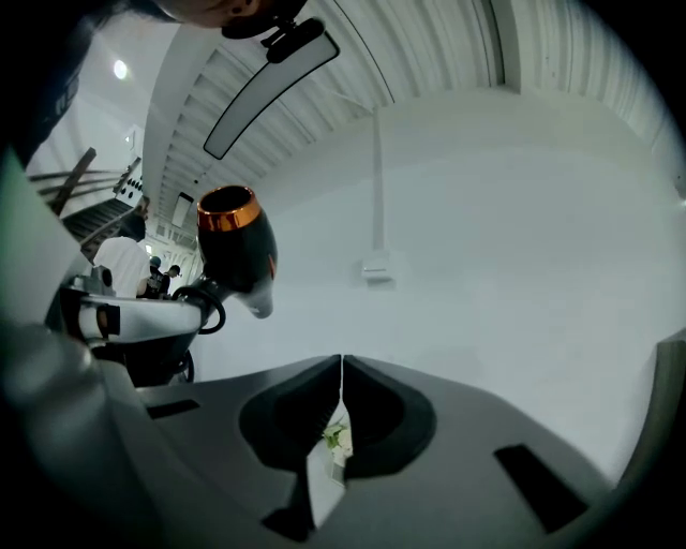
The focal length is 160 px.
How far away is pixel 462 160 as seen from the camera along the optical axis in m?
0.444

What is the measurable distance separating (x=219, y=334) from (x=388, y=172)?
4.787 feet

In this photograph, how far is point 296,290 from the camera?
67.0cm

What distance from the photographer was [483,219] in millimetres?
367

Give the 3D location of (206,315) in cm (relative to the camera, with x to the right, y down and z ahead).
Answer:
(-12.7, 3.8, 12.0)

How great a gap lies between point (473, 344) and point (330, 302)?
0.439 meters

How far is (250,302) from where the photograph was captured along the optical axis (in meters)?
0.201

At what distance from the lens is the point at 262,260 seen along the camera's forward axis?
149 mm

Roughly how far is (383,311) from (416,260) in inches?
6.99

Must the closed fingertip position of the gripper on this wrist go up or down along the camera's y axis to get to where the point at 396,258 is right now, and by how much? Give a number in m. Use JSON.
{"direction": "up", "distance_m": 0.099}

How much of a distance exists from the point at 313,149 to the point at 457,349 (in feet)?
4.848

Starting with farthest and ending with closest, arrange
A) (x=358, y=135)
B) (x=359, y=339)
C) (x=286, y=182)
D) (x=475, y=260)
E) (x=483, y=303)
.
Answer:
(x=286, y=182)
(x=358, y=135)
(x=359, y=339)
(x=475, y=260)
(x=483, y=303)

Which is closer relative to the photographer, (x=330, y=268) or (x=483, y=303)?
(x=483, y=303)

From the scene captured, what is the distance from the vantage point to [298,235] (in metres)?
0.780

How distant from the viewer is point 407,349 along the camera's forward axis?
38.6 cm

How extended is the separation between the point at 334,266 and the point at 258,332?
0.522 metres

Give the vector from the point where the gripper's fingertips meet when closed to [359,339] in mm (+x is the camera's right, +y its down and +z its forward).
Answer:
(51, 142, 357)

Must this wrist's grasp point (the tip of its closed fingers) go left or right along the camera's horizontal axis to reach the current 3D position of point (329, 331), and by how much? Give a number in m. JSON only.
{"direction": "left", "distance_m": 0.044}

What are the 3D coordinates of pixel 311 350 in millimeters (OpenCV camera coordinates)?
(-120, 272, 541)

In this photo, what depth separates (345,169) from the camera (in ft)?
2.484

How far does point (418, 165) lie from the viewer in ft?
1.753

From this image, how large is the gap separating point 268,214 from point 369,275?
0.973 meters

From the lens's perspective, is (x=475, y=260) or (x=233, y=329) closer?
(x=475, y=260)

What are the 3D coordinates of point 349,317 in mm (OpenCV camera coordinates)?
(16, 139, 502)

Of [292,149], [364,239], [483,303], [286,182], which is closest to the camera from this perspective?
[483,303]

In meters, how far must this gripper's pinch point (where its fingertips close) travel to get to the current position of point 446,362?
0.374

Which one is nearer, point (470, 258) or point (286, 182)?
point (470, 258)
